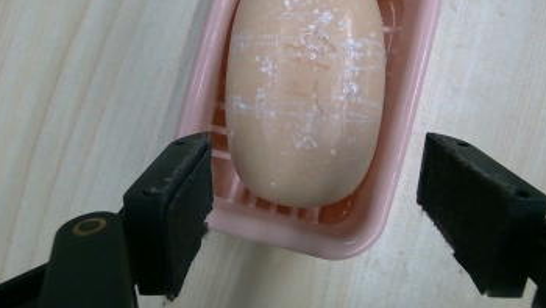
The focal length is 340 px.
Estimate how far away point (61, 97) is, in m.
0.155
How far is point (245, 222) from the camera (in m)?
0.126
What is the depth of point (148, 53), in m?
0.156
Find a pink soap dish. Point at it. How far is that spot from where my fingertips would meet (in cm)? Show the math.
Where the fingertips would meet: pixel (316, 157), depth ~ 11.4 cm
Pink soap dish: pixel (418, 41), depth ~ 12.8 cm
Ahead = object depth - fingertip depth = 12.8 - 11.4 = 1.4 cm
Right of the fingertips ~ 4.0 cm
Down from the fingertips ~ -4.3 cm
Distance = sqrt(ahead**2 + right**2 + down**2) = sqrt(1.4**2 + 4.0**2 + (-4.3)**2) = 6.0 cm
